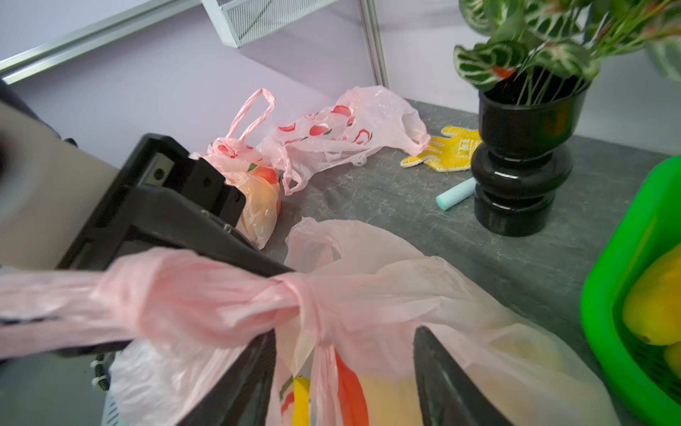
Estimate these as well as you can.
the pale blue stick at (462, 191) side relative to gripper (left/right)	right
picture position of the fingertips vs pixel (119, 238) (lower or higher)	lower
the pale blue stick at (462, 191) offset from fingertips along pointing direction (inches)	11.7
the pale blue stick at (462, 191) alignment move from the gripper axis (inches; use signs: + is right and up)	7.6, -2.5
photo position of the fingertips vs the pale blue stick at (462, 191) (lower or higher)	lower
